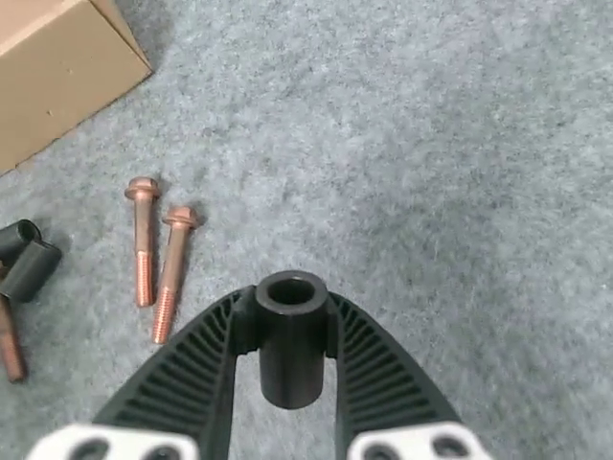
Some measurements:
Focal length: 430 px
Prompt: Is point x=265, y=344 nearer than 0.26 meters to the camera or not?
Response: Yes.

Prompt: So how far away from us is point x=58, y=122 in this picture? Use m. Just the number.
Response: 0.286

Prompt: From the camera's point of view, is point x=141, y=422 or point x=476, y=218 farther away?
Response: point x=476, y=218

